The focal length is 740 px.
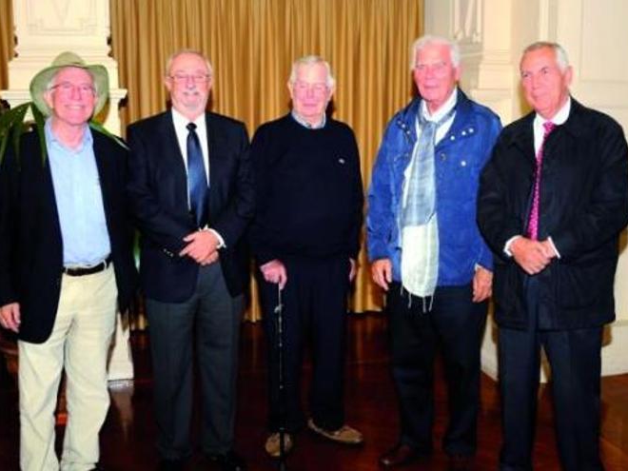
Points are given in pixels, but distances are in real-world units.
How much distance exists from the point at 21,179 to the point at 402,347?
1.47m

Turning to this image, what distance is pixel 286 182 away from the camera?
2842 millimetres

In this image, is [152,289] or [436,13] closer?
[152,289]

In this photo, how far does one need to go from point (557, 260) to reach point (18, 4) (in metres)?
2.67

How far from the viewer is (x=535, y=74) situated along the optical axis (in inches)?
93.4

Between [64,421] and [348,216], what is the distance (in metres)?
1.64

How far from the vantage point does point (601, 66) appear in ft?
12.2

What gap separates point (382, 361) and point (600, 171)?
216cm

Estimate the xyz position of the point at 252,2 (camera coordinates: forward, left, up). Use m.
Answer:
(4.82, 0.40, 1.53)

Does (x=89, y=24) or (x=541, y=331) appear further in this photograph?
(x=89, y=24)

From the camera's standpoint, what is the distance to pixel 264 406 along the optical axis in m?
3.57

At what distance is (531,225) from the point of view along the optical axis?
8.02 feet

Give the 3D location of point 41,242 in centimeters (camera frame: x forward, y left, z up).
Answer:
(241, 89, -2)

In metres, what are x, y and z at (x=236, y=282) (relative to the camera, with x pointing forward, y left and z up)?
(2.71, 0.29, -0.17)

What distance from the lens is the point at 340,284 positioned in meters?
2.94

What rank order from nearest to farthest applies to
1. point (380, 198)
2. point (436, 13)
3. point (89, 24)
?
1. point (380, 198)
2. point (89, 24)
3. point (436, 13)

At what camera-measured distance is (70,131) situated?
2.49 m

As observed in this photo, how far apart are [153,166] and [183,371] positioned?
0.76 m

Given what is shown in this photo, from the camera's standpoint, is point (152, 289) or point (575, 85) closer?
point (152, 289)

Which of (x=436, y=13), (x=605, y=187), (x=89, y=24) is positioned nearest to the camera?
(x=605, y=187)

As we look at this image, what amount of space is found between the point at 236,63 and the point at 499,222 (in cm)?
285

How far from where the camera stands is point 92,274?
253 cm

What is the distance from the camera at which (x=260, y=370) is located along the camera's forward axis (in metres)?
4.11
